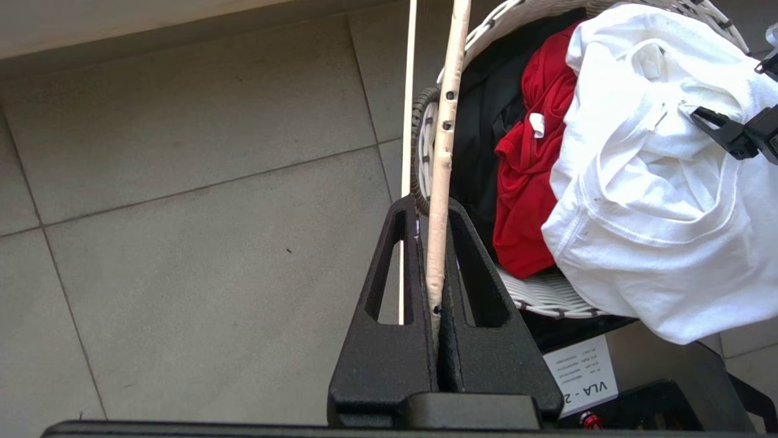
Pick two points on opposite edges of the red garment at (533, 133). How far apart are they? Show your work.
Real size ≈ 26.0 cm
Opposite edges: (516, 277), (544, 43)
Size in the image = √((544 − 516)² + (277 − 43)²) = 236 px
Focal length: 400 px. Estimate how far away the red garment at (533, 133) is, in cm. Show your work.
Depth = focal length × real size ÷ size in the image = 400 × 26.0 ÷ 236 = 44.1 cm
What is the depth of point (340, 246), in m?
0.723
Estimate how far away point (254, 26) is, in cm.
65.7
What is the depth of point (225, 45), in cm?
67.0
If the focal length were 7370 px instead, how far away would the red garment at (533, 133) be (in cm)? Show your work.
Depth = focal length × real size ÷ size in the image = 7370 × 26.0 ÷ 236 = 811.9 cm
